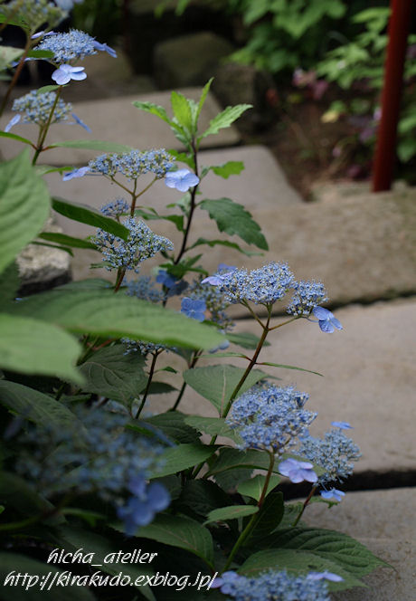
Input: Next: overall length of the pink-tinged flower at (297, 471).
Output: ~24 mm
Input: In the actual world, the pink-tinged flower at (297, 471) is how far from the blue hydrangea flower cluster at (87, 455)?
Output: ~153 mm
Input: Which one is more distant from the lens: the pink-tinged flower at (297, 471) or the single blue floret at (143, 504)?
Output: The pink-tinged flower
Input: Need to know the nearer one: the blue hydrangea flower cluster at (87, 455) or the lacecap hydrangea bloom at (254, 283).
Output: The blue hydrangea flower cluster
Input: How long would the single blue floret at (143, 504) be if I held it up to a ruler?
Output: ~28 mm
